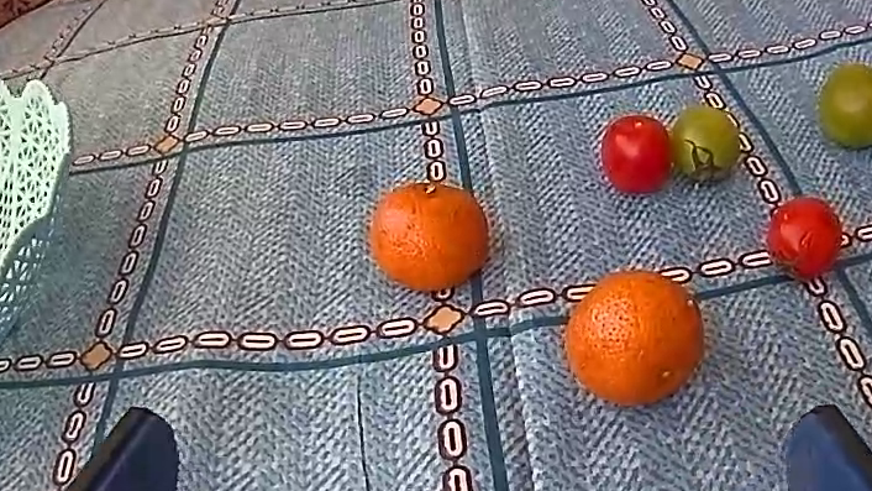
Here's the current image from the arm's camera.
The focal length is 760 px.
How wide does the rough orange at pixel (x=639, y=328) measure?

38 mm

